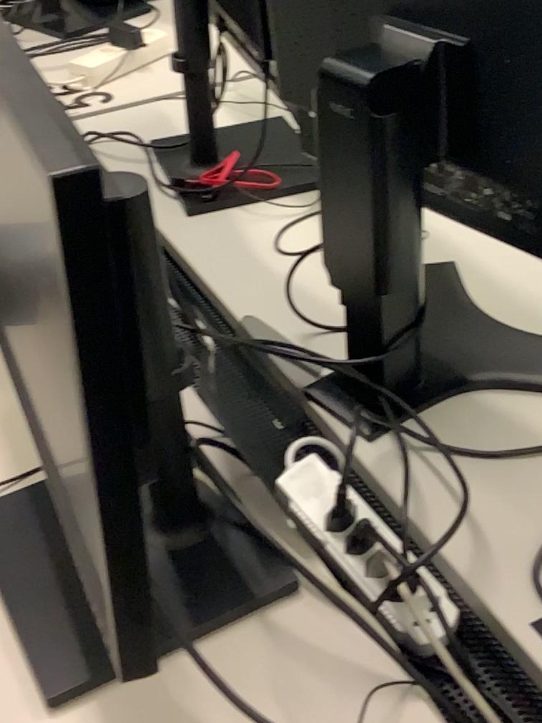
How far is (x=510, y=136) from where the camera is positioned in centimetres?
101

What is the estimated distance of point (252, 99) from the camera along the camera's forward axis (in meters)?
1.91

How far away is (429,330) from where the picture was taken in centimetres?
124

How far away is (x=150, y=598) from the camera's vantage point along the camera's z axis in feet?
2.78

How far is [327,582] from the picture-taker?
101 cm

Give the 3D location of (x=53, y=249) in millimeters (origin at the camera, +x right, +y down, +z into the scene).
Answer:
(-132, -68, 696)

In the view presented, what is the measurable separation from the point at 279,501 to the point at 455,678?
0.74 ft

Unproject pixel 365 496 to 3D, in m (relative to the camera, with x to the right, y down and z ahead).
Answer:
(0.09, 0.13, 1.09)

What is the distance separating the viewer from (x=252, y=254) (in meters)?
1.48

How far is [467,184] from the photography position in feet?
3.59

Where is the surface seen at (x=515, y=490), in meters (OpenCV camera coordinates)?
(0.23, 0.12, 1.08)

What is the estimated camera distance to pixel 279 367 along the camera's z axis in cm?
129

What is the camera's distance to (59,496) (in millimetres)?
866
